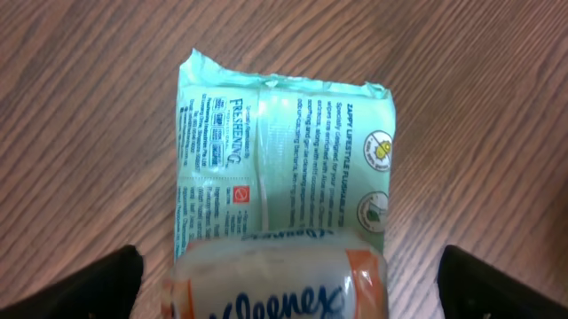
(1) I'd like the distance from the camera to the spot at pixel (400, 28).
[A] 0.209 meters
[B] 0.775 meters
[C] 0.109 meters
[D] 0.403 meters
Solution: [A] 0.209 meters
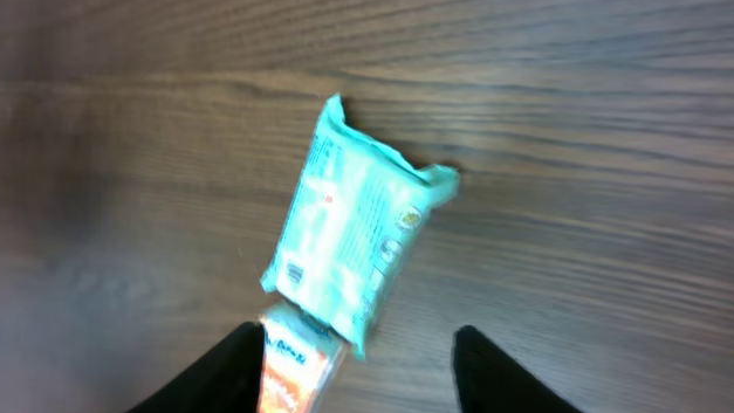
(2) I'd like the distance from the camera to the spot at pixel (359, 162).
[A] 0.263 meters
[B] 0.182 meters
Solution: [B] 0.182 meters
